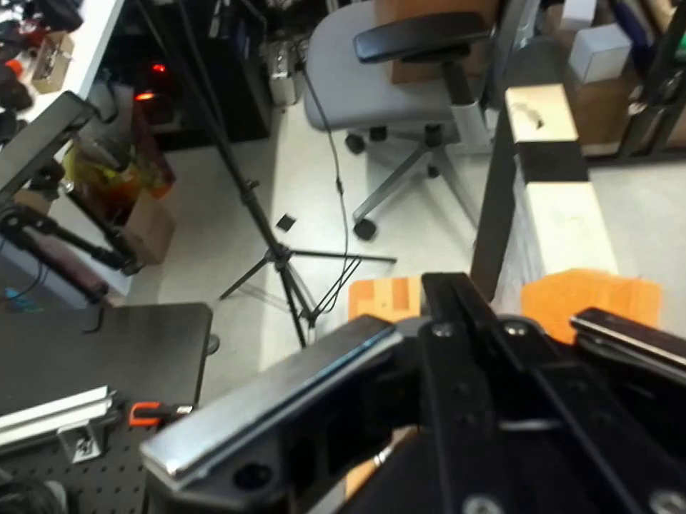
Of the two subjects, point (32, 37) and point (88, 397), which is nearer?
point (88, 397)

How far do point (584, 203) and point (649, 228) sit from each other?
135.9 cm

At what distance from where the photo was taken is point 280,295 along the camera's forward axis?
1.661 meters

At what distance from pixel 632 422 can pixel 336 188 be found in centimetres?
181.0

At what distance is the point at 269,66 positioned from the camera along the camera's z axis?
2.093 meters

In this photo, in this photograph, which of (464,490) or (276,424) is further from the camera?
(276,424)

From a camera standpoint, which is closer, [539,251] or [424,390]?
[424,390]

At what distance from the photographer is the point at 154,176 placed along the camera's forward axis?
1.907 m

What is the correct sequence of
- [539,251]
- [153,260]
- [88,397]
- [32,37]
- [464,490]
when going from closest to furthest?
1. [464,490]
2. [539,251]
3. [88,397]
4. [32,37]
5. [153,260]

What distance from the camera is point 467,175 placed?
179.8cm

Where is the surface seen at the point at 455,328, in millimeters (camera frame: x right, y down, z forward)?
(28, 18, 129)

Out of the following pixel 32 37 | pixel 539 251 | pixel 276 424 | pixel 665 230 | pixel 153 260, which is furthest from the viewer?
pixel 153 260

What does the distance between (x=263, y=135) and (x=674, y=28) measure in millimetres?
1381

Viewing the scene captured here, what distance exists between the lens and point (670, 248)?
1498 mm

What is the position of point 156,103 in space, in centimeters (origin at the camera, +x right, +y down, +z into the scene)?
(-67.8, -56.1, 194.6)

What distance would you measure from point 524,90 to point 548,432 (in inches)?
17.54

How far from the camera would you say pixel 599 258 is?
1.245 feet

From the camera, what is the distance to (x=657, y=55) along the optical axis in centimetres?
127.3

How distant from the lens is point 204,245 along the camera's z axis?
5.982 feet

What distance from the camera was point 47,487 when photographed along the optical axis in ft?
2.207

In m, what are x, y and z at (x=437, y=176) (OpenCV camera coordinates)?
(0.326, -0.277, 1.788)

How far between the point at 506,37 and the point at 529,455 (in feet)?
3.731

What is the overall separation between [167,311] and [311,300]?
839mm
